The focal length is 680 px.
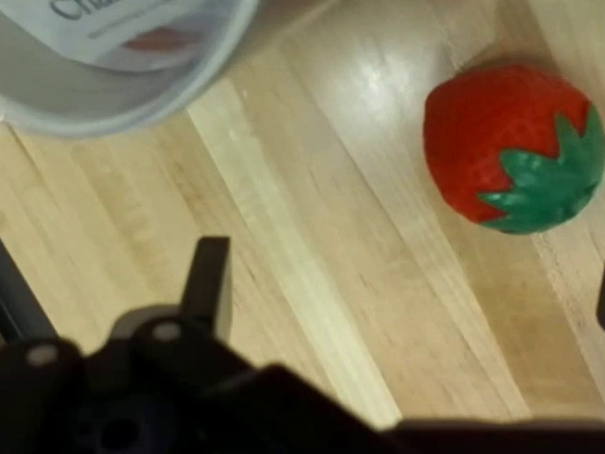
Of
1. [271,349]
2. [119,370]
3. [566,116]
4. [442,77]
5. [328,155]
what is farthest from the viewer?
[271,349]

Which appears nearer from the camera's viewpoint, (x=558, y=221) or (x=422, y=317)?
(x=558, y=221)

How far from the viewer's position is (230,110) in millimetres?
250

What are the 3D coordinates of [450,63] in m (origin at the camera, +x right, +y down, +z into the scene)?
(0.044, -0.049, 0.201)

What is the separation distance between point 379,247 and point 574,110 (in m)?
0.09

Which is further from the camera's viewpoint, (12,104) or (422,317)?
(422,317)

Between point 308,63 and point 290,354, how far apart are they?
13.0cm

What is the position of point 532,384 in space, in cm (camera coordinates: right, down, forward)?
(7.9, 5.4, 23.9)

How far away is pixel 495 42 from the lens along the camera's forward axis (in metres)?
0.19

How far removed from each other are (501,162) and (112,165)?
187 millimetres

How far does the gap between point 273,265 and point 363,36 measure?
0.343 feet

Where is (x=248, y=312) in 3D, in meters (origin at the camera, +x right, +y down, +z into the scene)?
(-0.024, 0.037, 0.296)

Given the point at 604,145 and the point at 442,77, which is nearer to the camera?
the point at 604,145

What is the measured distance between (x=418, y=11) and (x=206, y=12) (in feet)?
0.27

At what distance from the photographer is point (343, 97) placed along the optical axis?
0.22 meters

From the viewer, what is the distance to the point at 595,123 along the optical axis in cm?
16.9

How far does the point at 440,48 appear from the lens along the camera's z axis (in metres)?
0.20

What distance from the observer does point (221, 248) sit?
0.481 feet

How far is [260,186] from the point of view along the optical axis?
0.851ft

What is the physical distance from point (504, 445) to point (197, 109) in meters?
0.19

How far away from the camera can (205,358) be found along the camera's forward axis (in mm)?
107

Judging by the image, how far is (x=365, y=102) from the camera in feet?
0.72

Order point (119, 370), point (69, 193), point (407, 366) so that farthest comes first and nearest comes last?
point (69, 193) > point (407, 366) > point (119, 370)
